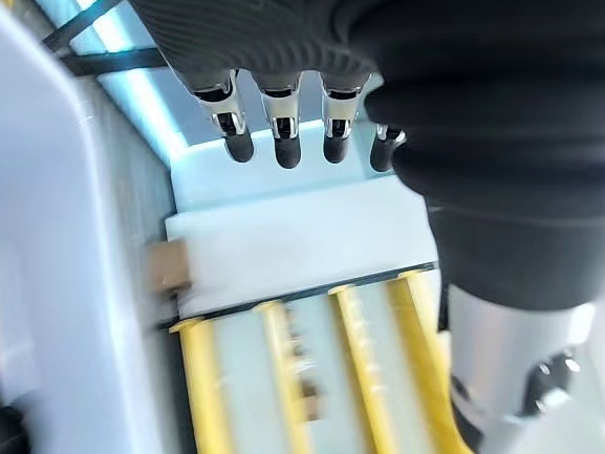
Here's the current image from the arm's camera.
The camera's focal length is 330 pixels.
**Question:** Range to the spot at pixel (561, 309) (cm)? Use a full sentence.
**Answer:** The z-distance from the camera to the spot at pixel (561, 309) is 6.0 cm.

**Question:** what depth is the spot at pixel (500, 79) at
I need it in cm. Use a full sentence.
**Answer:** The camera sees the spot at pixel (500, 79) at a depth of 4.8 cm.

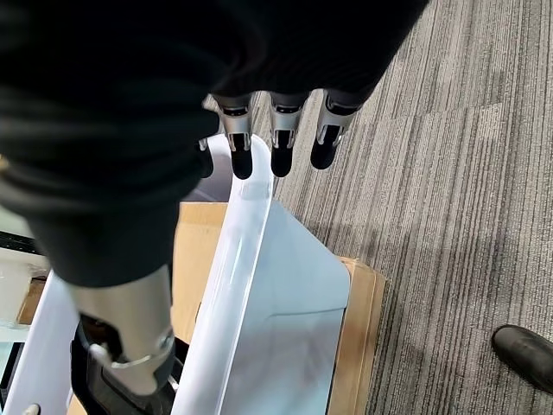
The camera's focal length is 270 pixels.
**Question:** Range to the spot at pixel (353, 185) (cm)? Use a full sentence.
**Answer:** The z-distance from the camera to the spot at pixel (353, 185) is 65.1 cm.

**Question:** what depth is the spot at pixel (428, 86) at
I need it in cm. Use a full sentence.
**Answer:** The camera sees the spot at pixel (428, 86) at a depth of 63.0 cm.

